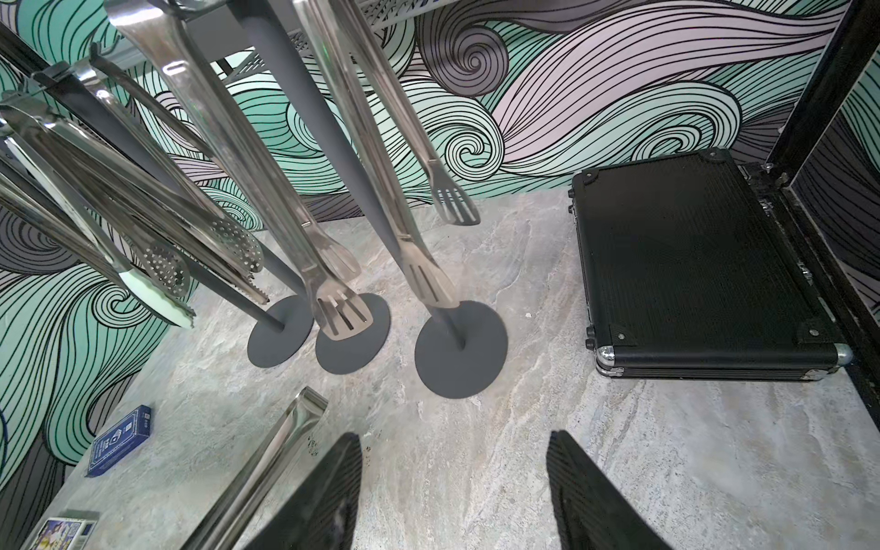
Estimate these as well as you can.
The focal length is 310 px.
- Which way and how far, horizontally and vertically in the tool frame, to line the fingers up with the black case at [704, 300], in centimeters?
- In the gripper's frame, pointing the fingers straight at the black case at [704, 300] calls for a shift of 27.9 cm to the right and 9.0 cm down.
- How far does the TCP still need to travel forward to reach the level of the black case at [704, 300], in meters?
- 0.231 m ahead.
